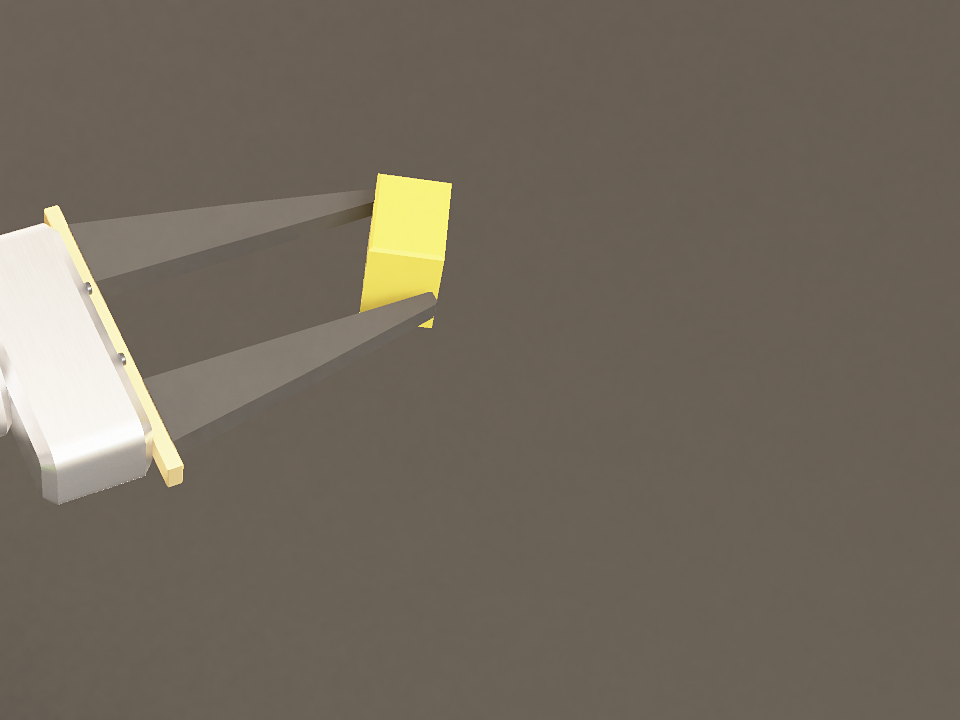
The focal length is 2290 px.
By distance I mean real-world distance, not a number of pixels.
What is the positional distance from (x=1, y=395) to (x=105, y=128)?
181.8 centimetres

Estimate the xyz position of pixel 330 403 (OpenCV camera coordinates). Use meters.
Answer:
(-0.151, 0.044, 2.312)

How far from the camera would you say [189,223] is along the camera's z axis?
0.868 m

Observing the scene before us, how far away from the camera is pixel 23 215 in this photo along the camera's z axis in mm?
2482

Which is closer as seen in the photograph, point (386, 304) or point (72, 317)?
point (72, 317)

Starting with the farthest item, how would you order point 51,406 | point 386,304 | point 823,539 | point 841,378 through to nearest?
1. point 841,378
2. point 823,539
3. point 386,304
4. point 51,406

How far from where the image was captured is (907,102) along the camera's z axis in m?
2.669

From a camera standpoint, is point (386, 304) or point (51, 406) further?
point (386, 304)

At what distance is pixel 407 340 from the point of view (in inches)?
93.54

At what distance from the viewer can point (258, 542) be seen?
2.186 m

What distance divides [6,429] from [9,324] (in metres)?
0.038

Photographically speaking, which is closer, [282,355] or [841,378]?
[282,355]

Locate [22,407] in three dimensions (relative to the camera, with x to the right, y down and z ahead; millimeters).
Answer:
(-160, 17, 801)

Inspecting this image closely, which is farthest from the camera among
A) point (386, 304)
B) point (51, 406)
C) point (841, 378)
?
point (841, 378)

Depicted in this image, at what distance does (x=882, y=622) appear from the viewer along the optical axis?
7.053 feet

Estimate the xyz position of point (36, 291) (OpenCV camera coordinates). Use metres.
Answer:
(-0.160, -0.025, 0.827)

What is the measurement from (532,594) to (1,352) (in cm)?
138.1

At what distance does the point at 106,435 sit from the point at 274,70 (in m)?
1.906

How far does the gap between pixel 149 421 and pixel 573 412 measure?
152.5 centimetres

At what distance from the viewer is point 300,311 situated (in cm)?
239.9

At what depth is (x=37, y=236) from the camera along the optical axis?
0.842 meters

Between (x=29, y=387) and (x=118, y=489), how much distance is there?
4.723 ft

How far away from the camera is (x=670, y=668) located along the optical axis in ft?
6.904
